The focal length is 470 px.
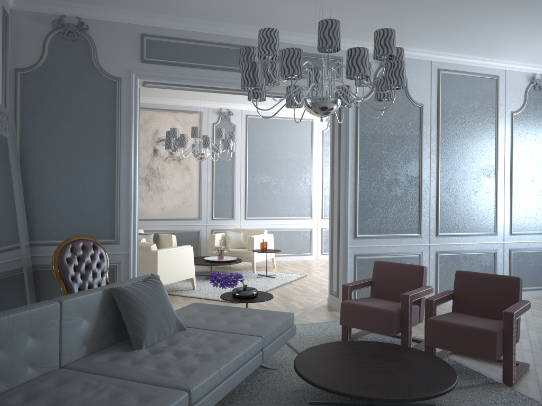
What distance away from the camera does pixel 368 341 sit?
9.94ft

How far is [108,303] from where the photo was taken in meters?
2.49

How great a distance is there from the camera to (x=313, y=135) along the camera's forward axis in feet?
28.3

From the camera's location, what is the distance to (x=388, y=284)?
12.8ft

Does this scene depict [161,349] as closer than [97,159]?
Yes

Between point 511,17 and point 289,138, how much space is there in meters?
4.76

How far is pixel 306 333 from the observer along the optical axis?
3.96m

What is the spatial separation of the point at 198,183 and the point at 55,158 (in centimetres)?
408

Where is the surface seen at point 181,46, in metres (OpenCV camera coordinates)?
(-0.81, -1.34, 4.23)

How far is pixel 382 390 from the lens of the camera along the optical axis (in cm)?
227

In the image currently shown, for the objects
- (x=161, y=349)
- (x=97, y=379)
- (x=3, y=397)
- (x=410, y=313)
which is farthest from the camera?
(x=410, y=313)

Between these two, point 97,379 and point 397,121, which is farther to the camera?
point 397,121

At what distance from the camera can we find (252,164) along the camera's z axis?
8242 mm

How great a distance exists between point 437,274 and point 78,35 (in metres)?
4.25

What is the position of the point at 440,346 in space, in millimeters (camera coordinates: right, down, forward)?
(1110, 997, 3082)

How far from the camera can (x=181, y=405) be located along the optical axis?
6.15 ft

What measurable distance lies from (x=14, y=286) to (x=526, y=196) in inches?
210

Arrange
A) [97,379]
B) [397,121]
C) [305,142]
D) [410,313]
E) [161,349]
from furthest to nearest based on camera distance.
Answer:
1. [305,142]
2. [397,121]
3. [410,313]
4. [161,349]
5. [97,379]

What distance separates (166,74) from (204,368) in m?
2.81

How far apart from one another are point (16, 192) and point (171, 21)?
1.95 metres

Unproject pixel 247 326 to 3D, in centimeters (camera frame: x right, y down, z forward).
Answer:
(-14, 82, 292)

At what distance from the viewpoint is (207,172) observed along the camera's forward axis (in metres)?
7.99

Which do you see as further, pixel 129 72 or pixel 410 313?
pixel 129 72
